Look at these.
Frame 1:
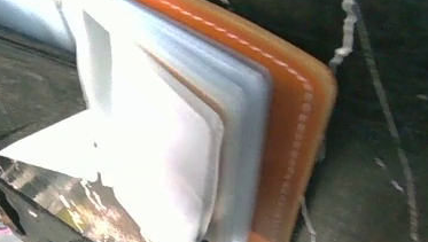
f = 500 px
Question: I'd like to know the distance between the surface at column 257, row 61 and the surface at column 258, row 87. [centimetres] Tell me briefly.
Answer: Straight line: 0.5 cm.

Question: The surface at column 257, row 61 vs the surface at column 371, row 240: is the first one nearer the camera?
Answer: Yes.

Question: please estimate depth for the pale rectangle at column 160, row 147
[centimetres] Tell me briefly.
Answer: 13.7 cm.

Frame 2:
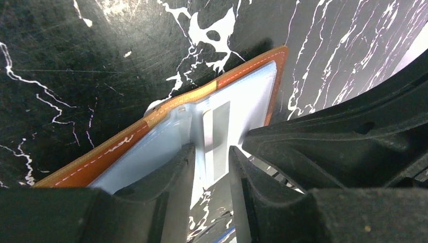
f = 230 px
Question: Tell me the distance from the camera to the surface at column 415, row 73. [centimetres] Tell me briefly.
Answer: It's about 10.9 cm away.

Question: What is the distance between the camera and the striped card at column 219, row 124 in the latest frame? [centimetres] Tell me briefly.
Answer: It's 14.2 cm away.

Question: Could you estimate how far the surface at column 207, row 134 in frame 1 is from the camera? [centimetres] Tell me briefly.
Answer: It's 12.3 cm away.

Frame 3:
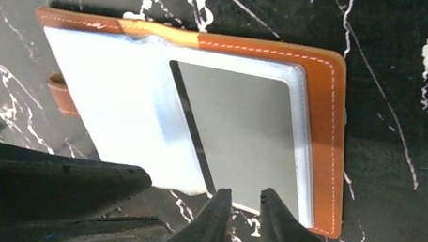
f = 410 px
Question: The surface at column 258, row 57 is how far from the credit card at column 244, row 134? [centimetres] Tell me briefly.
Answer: My estimate is 4.1 cm.

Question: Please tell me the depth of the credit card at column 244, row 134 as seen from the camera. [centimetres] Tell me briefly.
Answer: Looks like 17.6 cm.

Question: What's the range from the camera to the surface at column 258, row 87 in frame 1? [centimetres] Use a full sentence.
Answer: The surface at column 258, row 87 in frame 1 sits about 10.7 cm away.

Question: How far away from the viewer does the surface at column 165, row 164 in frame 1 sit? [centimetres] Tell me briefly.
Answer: Roughly 14.0 cm.

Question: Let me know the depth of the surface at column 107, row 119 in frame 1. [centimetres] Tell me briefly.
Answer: It's 14.4 cm away.

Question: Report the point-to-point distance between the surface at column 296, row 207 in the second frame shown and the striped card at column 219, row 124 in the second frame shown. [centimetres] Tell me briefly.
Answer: approx 10.4 cm

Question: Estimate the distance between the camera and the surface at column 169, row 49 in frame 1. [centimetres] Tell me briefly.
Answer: It's roughly 11.4 cm from the lens.

